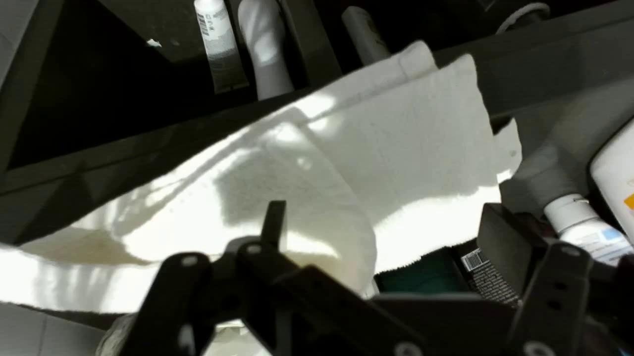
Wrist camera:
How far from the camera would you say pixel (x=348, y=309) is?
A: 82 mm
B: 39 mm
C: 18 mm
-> A
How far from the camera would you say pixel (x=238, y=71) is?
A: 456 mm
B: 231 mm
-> A
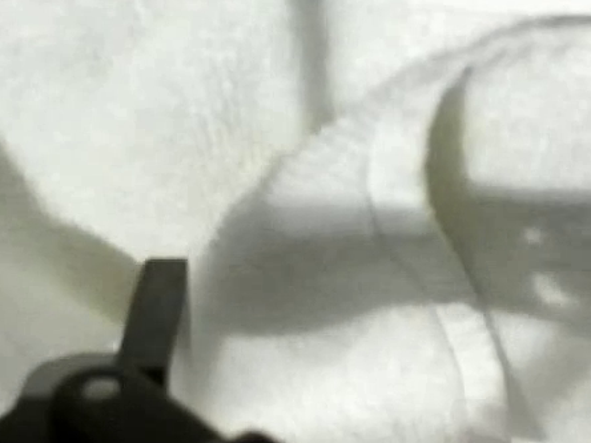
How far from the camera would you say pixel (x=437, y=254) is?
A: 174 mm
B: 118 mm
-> A
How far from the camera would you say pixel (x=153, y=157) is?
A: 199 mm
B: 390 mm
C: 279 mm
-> A
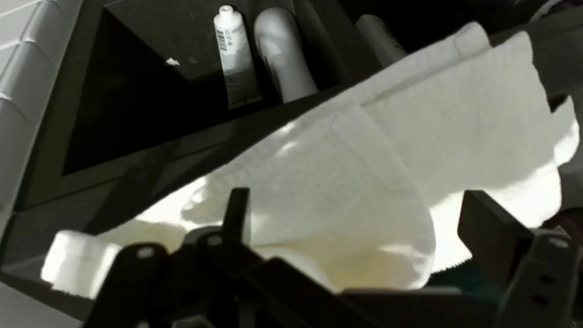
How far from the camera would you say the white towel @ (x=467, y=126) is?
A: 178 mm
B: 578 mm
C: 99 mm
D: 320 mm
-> A
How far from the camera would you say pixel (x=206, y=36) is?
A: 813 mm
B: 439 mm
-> B
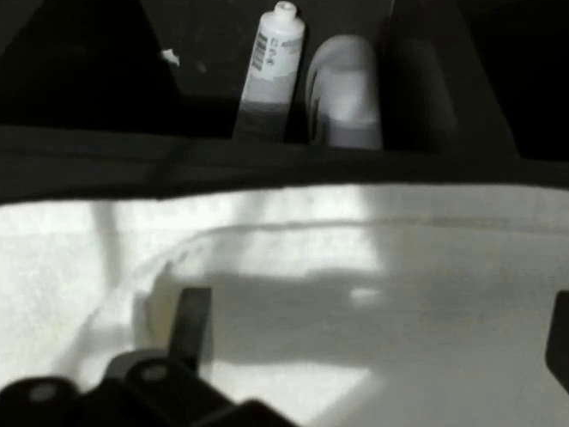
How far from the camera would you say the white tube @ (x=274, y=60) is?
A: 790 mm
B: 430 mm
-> B
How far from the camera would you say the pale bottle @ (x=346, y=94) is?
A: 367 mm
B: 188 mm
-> A
